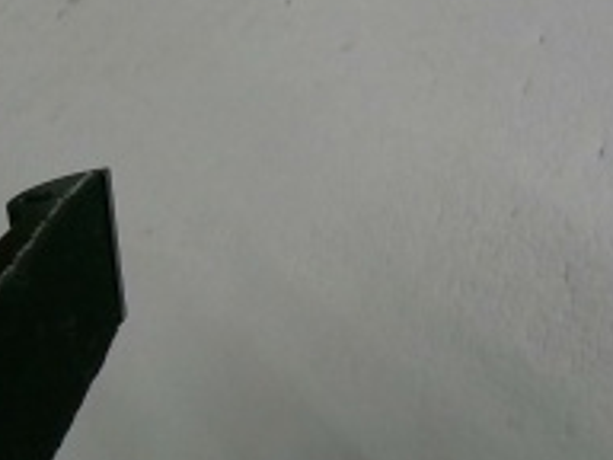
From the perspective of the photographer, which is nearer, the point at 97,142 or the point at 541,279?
the point at 541,279

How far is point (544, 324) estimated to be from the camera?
0.491ft

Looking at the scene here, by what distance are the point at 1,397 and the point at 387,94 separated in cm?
14.4

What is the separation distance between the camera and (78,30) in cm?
23.5

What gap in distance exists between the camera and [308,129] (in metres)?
0.192

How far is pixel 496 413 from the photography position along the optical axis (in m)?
0.142

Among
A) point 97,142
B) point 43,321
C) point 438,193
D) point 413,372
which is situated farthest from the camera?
point 97,142

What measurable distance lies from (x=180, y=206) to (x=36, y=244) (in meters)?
0.107

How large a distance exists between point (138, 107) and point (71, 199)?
0.417ft

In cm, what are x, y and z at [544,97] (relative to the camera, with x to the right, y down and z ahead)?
(6.3, -3.5, 18.2)

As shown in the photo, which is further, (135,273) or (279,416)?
(135,273)

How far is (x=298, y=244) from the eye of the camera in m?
0.174

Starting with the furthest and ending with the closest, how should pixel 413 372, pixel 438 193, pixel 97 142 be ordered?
1. pixel 97 142
2. pixel 438 193
3. pixel 413 372

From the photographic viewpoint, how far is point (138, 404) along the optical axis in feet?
0.527

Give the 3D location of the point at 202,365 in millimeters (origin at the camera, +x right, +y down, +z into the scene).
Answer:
(-24, 31, 162)

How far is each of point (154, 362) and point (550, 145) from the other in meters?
0.110

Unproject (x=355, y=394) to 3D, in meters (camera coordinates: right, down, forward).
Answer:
(0.011, 0.035, 0.151)

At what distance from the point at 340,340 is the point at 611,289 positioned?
0.060m

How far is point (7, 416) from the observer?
7.3 cm

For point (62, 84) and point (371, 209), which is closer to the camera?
point (371, 209)

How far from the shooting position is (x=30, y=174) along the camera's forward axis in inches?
7.97

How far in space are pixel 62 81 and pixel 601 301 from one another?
172 millimetres

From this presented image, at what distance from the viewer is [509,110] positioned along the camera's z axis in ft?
0.595
